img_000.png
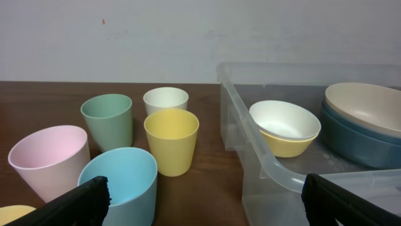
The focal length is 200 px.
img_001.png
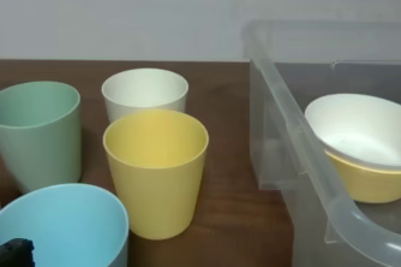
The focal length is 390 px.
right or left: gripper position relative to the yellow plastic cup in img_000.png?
left
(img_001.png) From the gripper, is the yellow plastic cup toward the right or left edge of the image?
right
